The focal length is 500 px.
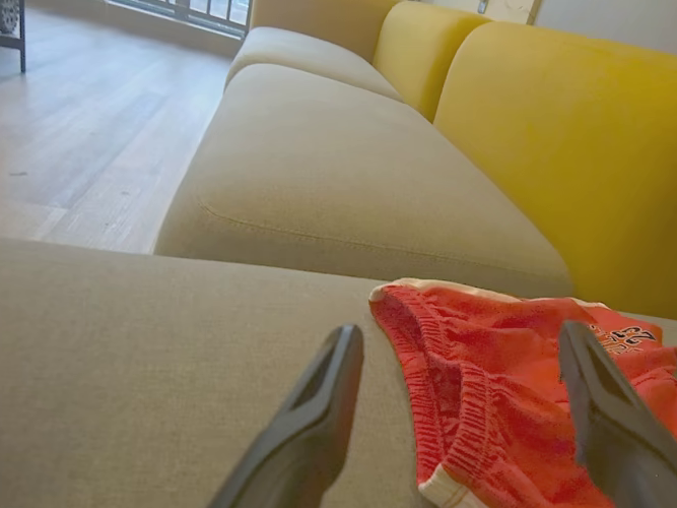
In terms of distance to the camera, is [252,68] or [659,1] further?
[252,68]

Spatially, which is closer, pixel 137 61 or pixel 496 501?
pixel 496 501

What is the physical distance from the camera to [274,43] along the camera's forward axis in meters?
1.806

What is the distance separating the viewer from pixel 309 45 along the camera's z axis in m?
1.954

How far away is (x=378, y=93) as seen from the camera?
1430mm

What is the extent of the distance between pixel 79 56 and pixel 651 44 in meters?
2.178

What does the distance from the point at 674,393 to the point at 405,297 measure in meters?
0.212

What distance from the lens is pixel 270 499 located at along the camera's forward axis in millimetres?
72

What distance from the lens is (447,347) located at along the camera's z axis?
312mm

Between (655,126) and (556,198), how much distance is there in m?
0.212

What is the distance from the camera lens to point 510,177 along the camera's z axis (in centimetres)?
96.6

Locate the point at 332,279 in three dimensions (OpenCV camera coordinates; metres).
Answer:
(-0.005, 0.022, 0.432)

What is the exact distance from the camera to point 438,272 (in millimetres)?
658

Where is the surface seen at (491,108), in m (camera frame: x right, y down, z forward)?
(0.350, -0.342, 1.117)

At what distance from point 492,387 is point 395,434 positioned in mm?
62

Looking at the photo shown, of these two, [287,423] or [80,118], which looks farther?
[80,118]

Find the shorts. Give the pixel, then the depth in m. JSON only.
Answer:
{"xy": [498, 417], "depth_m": 0.246}

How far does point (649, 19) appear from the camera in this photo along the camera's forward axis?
1043 mm
